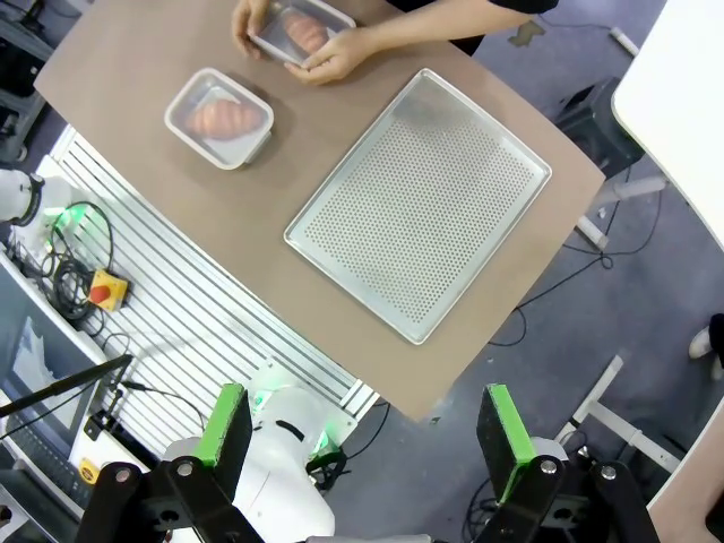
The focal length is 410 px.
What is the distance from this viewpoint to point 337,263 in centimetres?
70.3

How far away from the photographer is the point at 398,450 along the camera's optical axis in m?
1.642

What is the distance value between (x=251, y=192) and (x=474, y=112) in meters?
0.428

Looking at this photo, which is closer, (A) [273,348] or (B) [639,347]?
(A) [273,348]

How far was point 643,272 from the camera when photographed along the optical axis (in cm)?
157.3

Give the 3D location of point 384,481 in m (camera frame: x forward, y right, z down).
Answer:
(1.652, 0.095, 0.888)

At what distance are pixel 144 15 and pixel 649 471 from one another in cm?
261.4

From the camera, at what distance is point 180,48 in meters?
0.688

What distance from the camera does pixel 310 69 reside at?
0.633 metres

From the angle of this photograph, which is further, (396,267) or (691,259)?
(691,259)

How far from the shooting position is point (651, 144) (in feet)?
2.224

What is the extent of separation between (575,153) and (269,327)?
28.10 inches

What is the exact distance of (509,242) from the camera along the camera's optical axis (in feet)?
2.281

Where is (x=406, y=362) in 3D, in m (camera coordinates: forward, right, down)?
(0.710, 0.078, 0.147)

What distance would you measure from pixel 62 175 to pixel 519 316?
1.676 meters

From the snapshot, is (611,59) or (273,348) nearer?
(273,348)

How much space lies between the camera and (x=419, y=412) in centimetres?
71.5

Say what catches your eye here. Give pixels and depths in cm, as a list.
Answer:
- perforated tray (419, 203): 69.5 cm
